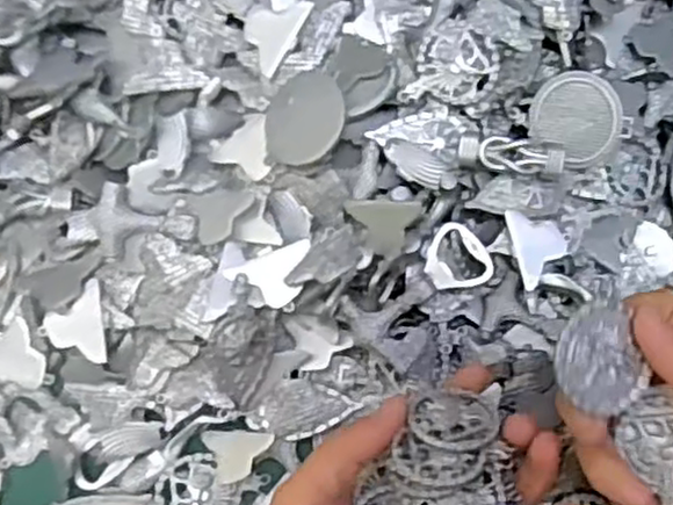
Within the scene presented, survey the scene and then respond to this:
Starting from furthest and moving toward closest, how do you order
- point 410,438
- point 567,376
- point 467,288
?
point 467,288 > point 410,438 > point 567,376

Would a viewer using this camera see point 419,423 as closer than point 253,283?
Yes

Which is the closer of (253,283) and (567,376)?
(567,376)

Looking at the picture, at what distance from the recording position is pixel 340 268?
0.34m

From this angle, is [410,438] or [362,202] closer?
[410,438]

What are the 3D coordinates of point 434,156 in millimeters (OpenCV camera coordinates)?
(44, -42, 362)

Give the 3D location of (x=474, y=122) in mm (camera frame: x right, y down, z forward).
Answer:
(62, -58, 368)

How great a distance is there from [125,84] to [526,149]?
17.4 centimetres

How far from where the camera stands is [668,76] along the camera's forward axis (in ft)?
1.23

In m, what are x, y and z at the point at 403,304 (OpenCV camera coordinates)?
(0.029, 0.022, 0.351)

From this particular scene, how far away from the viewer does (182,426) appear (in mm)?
373

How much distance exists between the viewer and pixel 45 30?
0.40 meters

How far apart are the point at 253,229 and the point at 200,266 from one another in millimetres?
28

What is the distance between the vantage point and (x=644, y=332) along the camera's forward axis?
25.3cm

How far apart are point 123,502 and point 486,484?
0.16 metres

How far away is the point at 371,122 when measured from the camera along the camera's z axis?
0.36m

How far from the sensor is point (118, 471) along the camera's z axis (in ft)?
1.22

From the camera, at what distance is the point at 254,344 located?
1.180 ft

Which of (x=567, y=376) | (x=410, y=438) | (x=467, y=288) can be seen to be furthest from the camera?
(x=467, y=288)

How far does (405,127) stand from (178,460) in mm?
176

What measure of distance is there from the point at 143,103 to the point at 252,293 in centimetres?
10.0

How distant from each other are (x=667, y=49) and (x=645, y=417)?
0.20 meters

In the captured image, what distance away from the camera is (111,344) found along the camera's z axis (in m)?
0.39
